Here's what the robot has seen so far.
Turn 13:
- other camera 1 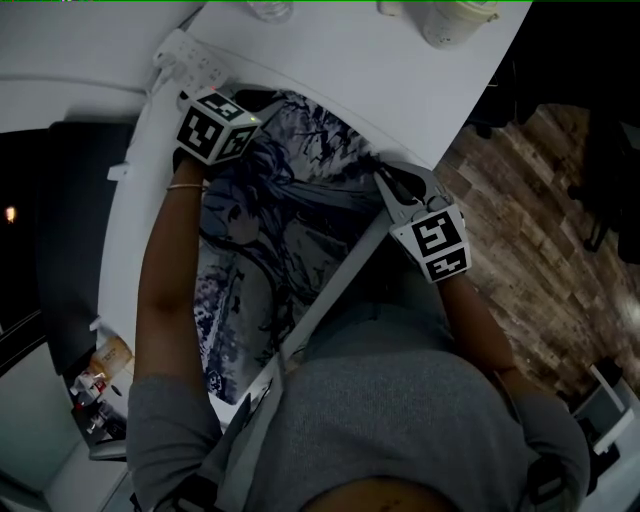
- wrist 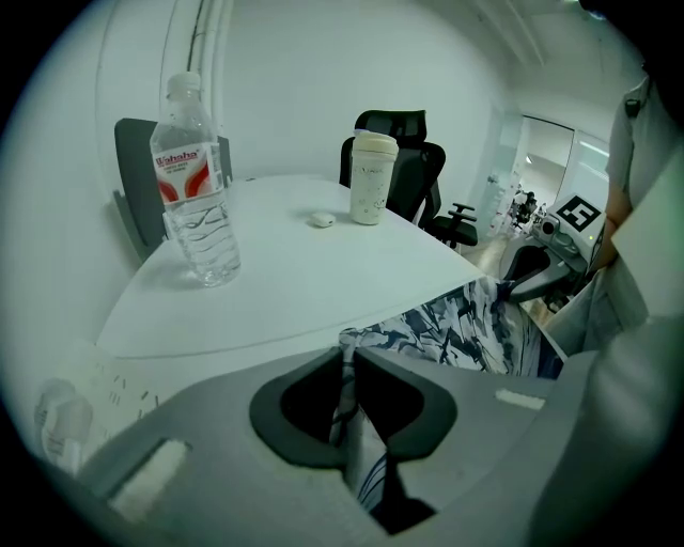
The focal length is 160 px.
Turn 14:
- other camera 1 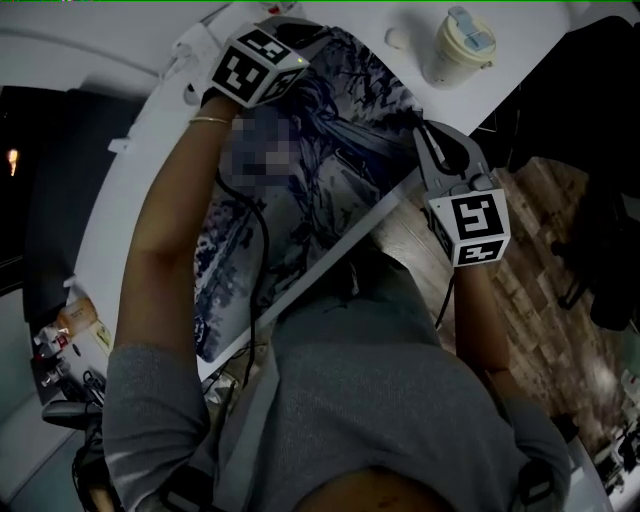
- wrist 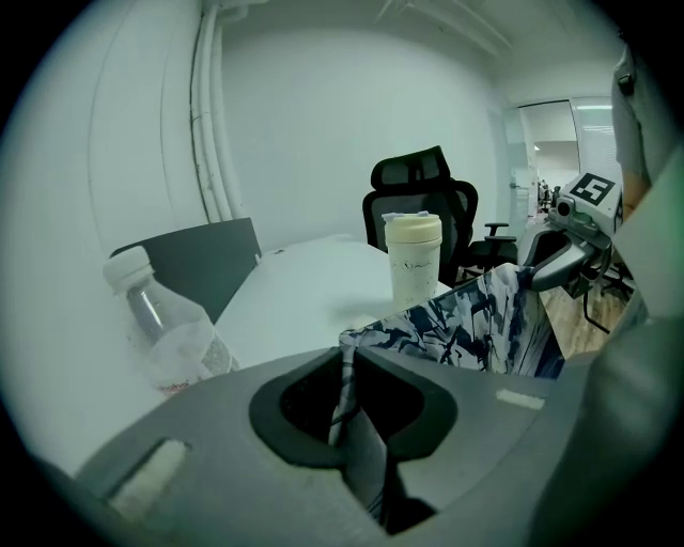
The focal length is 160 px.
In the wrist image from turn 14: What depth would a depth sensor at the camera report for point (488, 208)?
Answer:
Close to 1.646 m.
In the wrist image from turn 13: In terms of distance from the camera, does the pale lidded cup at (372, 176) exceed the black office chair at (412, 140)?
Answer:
no
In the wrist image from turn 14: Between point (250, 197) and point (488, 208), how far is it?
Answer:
Straight line: 2.671 m.
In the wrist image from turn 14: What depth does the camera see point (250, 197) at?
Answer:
The depth is 0.915 m.
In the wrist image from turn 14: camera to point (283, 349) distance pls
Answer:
0.270 m or so.
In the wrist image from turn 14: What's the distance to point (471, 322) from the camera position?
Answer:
Around 0.130 m.
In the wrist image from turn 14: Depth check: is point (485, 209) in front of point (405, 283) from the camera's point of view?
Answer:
no
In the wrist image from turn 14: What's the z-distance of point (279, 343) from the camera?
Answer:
Roughly 0.285 m from the viewpoint.
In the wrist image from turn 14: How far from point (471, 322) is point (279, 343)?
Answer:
Straight line: 0.308 m.
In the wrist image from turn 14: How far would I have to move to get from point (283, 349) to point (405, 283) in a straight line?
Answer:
My estimate is 0.248 m.
